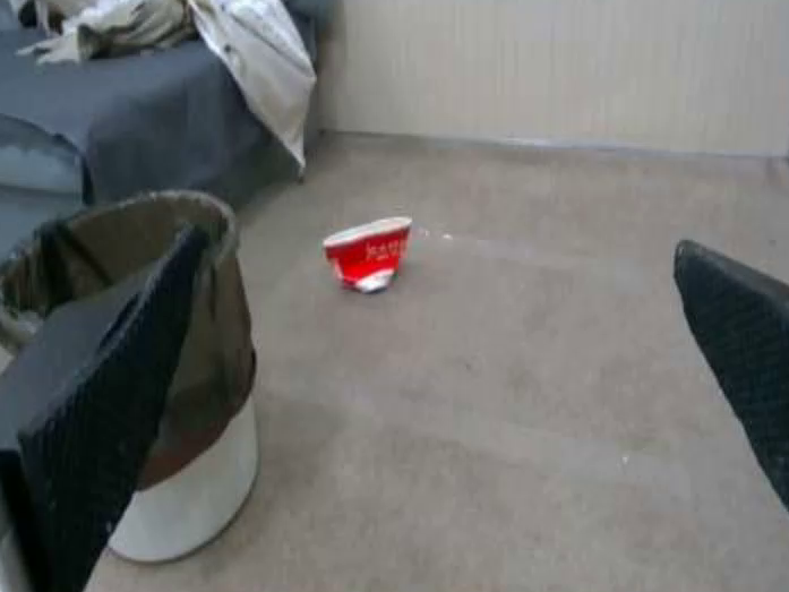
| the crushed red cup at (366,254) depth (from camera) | 38 in |
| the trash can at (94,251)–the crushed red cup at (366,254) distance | 17 in |
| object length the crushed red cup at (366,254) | 5 in |
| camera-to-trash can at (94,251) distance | 26 in |
